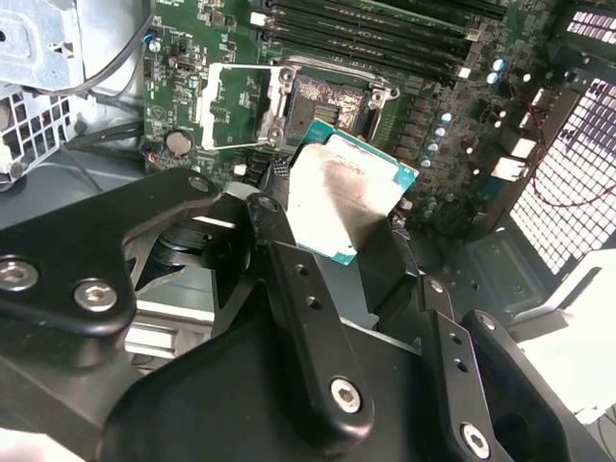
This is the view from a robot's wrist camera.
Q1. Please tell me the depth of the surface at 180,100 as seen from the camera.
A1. About 30.1 cm.

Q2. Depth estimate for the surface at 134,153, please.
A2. About 34.3 cm.

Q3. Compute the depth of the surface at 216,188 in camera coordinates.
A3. About 10.6 cm.

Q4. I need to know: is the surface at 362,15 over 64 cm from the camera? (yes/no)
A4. No.

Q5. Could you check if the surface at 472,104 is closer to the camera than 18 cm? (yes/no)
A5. No.

